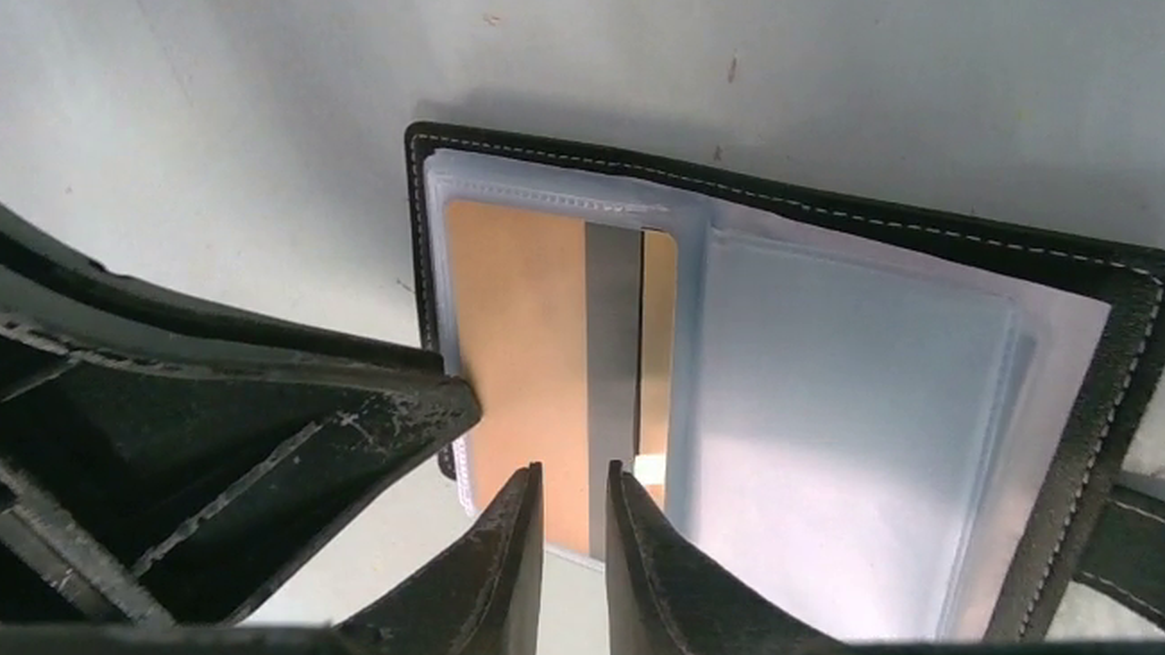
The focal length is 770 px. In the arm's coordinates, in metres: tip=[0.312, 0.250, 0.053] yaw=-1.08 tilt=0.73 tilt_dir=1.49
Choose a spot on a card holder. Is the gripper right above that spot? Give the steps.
Card holder: at (1135, 278)
Going straight down, the gripper lands at: (655, 422)
Gap right in the picture ≈ 0.076 m
Gap up in the picture ≈ 0.048 m
Picture right, in the arm's axes = (cos(yaw), sin(yaw)) = (cos(-1.08), sin(-1.08)) = (0.471, -0.882)
Picture up, in the arm's axes = (-sin(yaw), cos(yaw)) = (0.882, 0.471)
Move = gap right × picture right + gap up × picture up = 0.076 × (0.471, -0.882) + 0.048 × (0.882, 0.471) = (0.078, -0.044) m
Goal = tip + move = (0.312, 0.250) + (0.078, -0.044) = (0.390, 0.206) m
Distance to move = √(0.078² + (-0.044)²) = 0.090 m
Lined up (within 0.02 m)? 0.090 ≥ 0.02, so no
